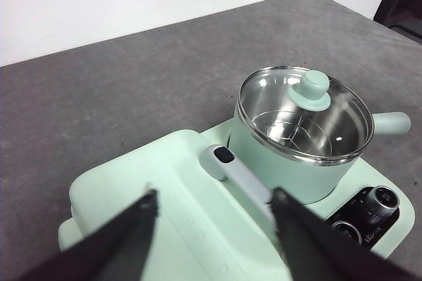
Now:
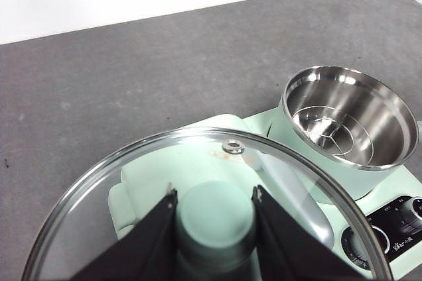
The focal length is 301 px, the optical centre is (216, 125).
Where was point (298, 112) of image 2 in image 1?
[256, 119]
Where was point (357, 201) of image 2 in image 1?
[323, 199]
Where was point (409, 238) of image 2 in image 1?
[378, 228]
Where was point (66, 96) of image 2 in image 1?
[5, 134]
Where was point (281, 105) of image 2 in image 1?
[235, 113]
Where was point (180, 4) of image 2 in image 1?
[124, 28]
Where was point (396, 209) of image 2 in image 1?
[361, 201]
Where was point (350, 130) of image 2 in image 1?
[307, 130]
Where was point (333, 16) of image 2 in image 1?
[275, 28]
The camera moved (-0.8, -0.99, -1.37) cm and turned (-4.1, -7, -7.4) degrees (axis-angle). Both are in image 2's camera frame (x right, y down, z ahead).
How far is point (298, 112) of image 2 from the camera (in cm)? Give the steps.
Match in image 1: (256, 119)
Lens distortion: small
Corrected for the turn = (256, 119) rotated by (4.1, 7, 7.4) degrees = (296, 105)
Parallax in y = 105 - 112 = -7 px, too small to triangulate
Depth ≈ 40.3 cm
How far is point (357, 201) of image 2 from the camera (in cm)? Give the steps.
Match in image 1: (323, 199)
Lens distortion: small
Corrected for the turn = (323, 199) rotated by (4.1, 7, 7.4) degrees = (355, 196)
Parallax in y = 196 - 201 = -5 px, too small to triangulate
Depth ≈ 37.3 cm
